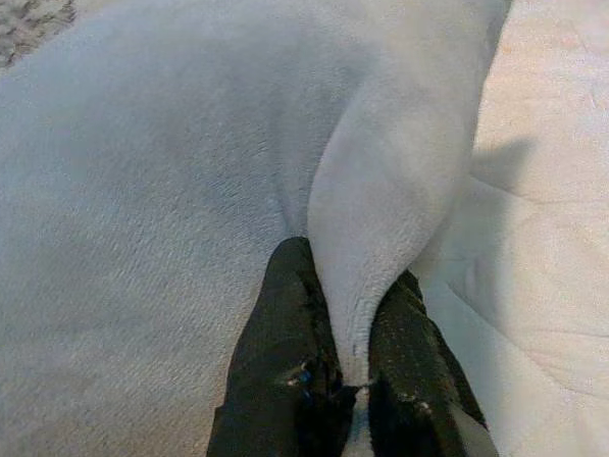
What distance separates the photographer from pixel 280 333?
6.5cm

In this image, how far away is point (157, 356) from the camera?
8.1 centimetres

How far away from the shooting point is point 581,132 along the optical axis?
0.344 meters

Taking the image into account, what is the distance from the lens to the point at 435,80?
0.110 metres

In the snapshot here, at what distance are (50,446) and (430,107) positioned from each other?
0.340 ft

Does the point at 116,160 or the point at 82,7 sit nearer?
the point at 116,160

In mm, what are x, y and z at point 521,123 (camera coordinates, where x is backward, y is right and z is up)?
(-373, 195, 94)

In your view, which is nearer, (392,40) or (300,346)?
(300,346)

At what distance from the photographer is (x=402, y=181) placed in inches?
3.20

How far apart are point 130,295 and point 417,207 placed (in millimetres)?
60

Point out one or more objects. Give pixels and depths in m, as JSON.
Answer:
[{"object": "pillow", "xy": [157, 190], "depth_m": 0.095}]

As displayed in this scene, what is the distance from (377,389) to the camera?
61 millimetres

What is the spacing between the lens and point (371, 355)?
2.51 inches

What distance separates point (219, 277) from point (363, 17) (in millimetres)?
80

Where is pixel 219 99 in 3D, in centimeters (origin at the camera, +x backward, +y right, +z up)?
(-10.3, -2.1, 3.2)

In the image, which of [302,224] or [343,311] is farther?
[302,224]

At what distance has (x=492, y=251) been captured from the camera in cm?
28.9

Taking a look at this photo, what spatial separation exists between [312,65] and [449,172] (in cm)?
4.4
